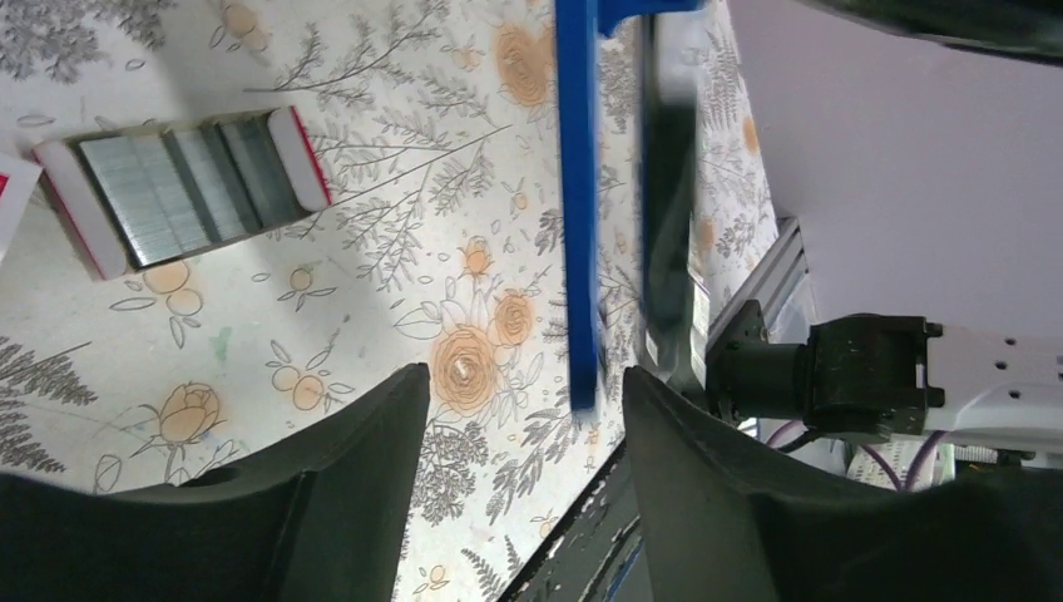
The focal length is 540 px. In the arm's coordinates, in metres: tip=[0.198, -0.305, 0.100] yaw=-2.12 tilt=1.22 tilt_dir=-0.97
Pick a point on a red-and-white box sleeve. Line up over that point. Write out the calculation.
Red-and-white box sleeve: at (79, 200)
Going straight down, the gripper lands at: (347, 378)
Gap right in the image ≈ -0.089 m
Gap up in the image ≈ 0.046 m
Image right, in the arm's axes = (cos(yaw), sin(yaw)) = (cos(-2.12), sin(-2.12)) = (-0.522, -0.853)
Image up, in the arm's axes = (-sin(yaw), cos(yaw)) = (0.853, -0.522)
Move = gap right * image right + gap up * image up = -0.089 * (-0.522, -0.853) + 0.046 * (0.853, -0.522) = (0.086, 0.052) m
Goal = tip + move = (0.198, -0.305) + (0.086, 0.052) = (0.284, -0.253) m
Length of the move = sqrt(0.086^2 + 0.052^2) = 0.100 m
Lined up before the move (within 0.02 m)? 0.100 >= 0.02, so no
